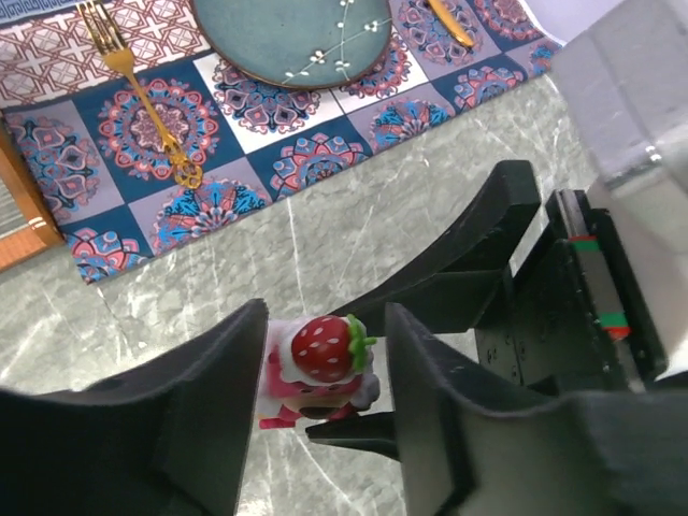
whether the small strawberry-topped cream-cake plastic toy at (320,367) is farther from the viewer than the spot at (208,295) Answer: No
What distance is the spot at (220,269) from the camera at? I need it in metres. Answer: 0.377 metres
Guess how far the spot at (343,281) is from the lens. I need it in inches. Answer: 15.7 inches
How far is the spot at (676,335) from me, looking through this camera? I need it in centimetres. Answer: 9.7 centimetres
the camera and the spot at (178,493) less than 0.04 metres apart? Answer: No
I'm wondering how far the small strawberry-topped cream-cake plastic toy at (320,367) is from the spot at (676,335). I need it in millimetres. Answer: 92 millimetres
